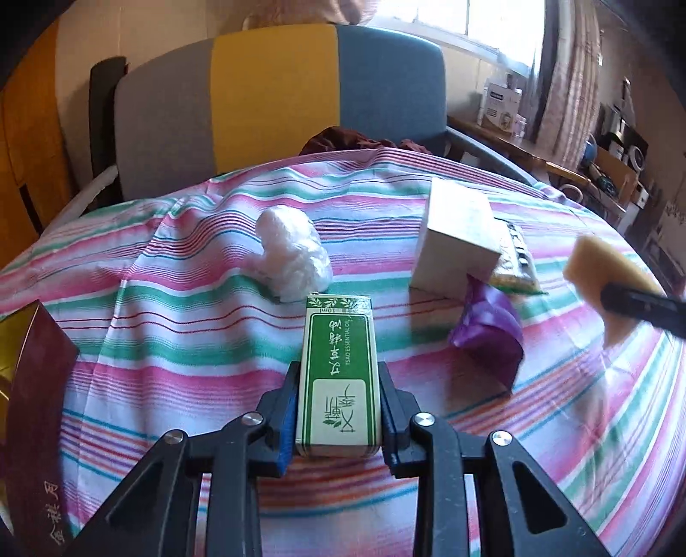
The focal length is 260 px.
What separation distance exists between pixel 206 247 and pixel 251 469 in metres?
0.171

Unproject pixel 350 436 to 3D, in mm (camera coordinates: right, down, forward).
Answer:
(5, 47, 82)

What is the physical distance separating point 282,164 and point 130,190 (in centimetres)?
71.0

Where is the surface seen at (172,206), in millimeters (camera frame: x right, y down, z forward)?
(-191, -107, 247)

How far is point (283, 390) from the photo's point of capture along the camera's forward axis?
0.094m

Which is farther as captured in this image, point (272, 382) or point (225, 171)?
point (225, 171)

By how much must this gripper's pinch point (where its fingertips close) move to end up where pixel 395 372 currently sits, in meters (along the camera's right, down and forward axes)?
(0.031, 0.005, 0.005)

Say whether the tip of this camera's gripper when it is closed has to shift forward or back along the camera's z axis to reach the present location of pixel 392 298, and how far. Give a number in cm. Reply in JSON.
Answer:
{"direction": "forward", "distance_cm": 4.1}

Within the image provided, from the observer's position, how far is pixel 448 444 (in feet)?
0.210

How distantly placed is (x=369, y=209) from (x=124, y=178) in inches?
34.77

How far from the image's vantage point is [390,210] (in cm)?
24.6

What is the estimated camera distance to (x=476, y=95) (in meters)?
0.850

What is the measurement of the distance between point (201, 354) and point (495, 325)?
6.17 inches

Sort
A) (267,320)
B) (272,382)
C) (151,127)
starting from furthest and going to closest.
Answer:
1. (151,127)
2. (267,320)
3. (272,382)

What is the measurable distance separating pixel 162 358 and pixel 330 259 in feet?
0.438

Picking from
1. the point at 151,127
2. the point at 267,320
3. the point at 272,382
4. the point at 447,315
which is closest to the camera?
the point at 272,382

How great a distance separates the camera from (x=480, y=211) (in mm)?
170

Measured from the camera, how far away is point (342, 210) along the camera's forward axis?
0.781ft

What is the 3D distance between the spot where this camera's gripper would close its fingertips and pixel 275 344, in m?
0.034

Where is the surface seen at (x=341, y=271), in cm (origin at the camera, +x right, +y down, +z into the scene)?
(0.3, -2.0, 18.5)

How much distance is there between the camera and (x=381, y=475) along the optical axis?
0.097 metres

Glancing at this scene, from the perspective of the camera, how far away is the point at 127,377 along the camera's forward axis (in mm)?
116

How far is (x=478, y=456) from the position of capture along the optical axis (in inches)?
2.45

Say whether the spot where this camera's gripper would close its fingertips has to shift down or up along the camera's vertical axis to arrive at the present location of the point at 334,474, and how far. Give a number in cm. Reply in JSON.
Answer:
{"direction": "down", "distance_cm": 4.1}

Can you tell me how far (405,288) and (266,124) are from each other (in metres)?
0.711

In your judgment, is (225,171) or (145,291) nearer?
(145,291)

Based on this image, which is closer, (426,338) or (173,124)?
(426,338)
